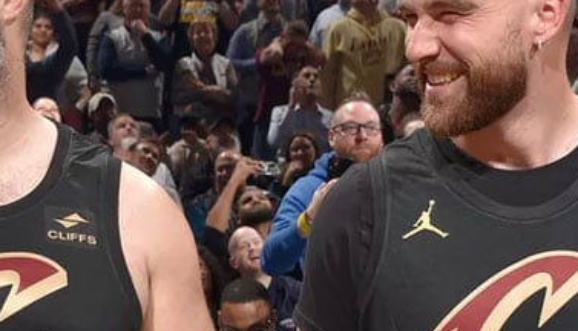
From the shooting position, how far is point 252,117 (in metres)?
12.6

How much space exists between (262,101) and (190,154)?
143cm

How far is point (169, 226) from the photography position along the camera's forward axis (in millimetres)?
3053

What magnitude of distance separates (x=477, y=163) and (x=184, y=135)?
26.5ft

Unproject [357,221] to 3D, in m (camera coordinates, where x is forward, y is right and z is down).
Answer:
(3.05, 0.12, 0.10)

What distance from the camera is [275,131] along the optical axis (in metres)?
11.3

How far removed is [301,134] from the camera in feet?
31.4

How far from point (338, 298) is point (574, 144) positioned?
508 mm

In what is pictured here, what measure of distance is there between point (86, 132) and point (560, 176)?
8435mm

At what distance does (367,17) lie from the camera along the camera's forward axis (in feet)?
39.3

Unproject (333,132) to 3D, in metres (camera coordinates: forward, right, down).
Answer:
(7.15, 0.19, -0.14)

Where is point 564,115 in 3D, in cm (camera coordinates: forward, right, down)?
(311, 50, -9)

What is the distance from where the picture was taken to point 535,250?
3.00 meters

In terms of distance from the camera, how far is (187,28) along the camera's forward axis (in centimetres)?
1259

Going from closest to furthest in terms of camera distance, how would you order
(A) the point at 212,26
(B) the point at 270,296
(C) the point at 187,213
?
(B) the point at 270,296 < (C) the point at 187,213 < (A) the point at 212,26

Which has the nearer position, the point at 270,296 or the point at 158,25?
the point at 270,296

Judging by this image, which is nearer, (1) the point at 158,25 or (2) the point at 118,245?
(2) the point at 118,245

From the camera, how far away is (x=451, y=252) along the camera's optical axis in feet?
9.87

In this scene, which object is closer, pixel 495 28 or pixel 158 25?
pixel 495 28

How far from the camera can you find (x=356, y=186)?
3.09 metres

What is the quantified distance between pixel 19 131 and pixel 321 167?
419cm

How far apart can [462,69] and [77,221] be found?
0.73 m

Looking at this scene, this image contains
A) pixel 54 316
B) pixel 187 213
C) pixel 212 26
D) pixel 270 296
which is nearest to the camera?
pixel 54 316
